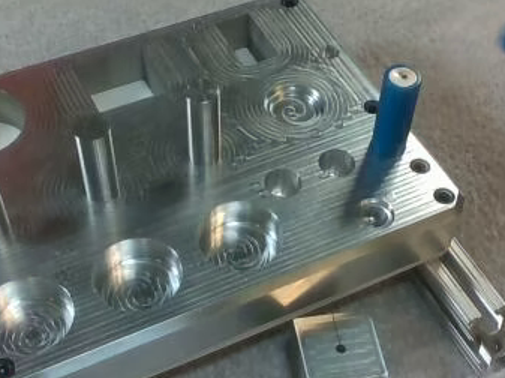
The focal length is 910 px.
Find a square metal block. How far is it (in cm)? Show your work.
Pixel: (342, 377)
Endpoints: (294, 369), (383, 357)
Span in pixels = sqrt((383 - 294)^2 + (369 - 357)^2) = 90 px
Physical span ≈ 4.2 cm
Distance = focal length * physical span / span in pixels = 910 * 4.2 / 90 = 42.5 cm
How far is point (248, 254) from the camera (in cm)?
42.8
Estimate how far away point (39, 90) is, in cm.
48.2
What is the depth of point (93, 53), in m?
0.501
